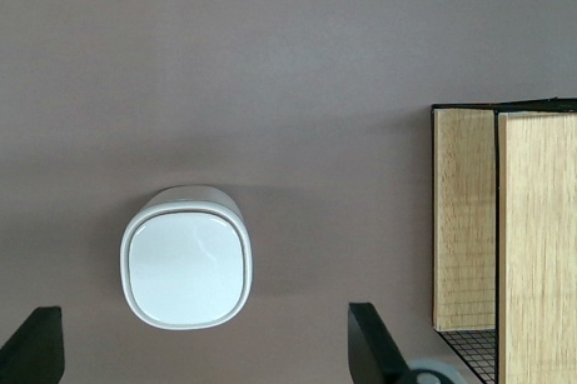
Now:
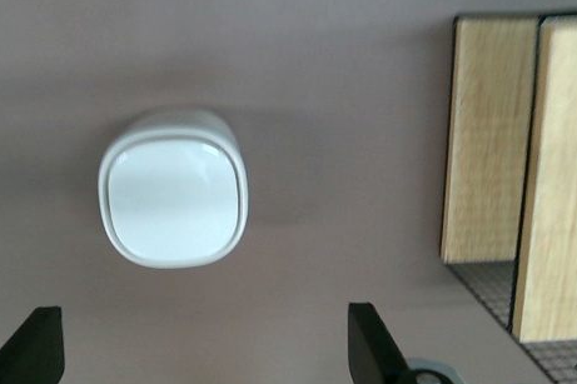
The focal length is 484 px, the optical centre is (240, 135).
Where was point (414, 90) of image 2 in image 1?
[400, 170]
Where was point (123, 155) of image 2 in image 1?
[142, 227]
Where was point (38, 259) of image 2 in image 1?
hidden
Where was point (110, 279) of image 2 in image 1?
[123, 347]
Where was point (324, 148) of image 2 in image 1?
[321, 222]
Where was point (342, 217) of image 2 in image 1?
[339, 287]
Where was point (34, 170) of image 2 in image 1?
[58, 241]
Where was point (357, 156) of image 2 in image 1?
[351, 230]
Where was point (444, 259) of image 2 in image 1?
[437, 327]
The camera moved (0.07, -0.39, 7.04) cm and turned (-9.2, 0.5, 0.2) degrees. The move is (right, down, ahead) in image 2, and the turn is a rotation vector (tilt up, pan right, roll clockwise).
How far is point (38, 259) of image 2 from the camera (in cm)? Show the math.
In image 1: hidden, so can't triangulate
Depth by eye ≈ 58.6 cm
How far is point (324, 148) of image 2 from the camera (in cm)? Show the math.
In image 1: (321, 222)
Lens distortion: small
Corrected for the turn = (321, 222) rotated by (9.2, -0.5, -0.2) degrees = (316, 143)
Parallax in x = 316 - 324 = -8 px, too small to triangulate
Depth by eye ≈ 56.7 cm
